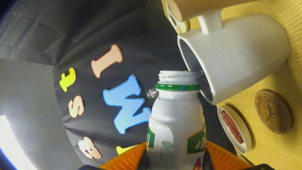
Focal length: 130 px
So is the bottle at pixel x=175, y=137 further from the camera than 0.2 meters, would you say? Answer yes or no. No.
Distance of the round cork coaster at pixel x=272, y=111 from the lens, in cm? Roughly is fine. Estimated at 15 centimeters.
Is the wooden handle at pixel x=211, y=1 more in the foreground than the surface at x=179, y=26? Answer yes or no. Yes.
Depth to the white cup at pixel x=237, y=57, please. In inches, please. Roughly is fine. Its depth is about 4 inches.
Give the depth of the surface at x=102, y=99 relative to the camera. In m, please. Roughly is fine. Close to 0.88 meters.
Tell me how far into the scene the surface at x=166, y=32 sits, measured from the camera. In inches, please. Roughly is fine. 32 inches or so.
